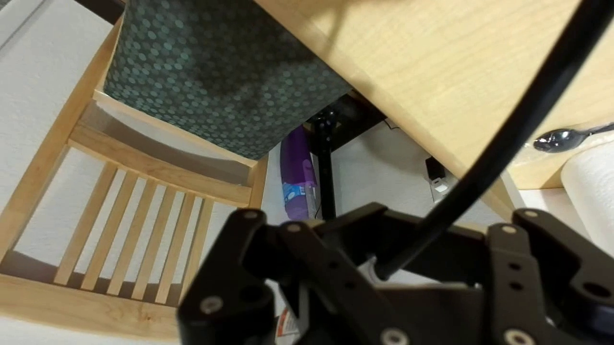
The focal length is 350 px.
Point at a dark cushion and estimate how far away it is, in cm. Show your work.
Pixel: (216, 72)
Endpoints: (123, 23), (318, 110)
Size in the image = √((318 − 123)² + (110 − 23)²) = 214 px
Real size ≈ 40.7 cm
Depth = focal length × real size ÷ size in the image = 350 × 40.7 ÷ 214 = 66.6 cm
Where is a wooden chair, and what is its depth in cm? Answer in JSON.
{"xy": [153, 187], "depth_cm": 81.2}
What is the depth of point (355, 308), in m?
0.078
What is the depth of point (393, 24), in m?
0.280
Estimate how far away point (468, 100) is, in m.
0.353
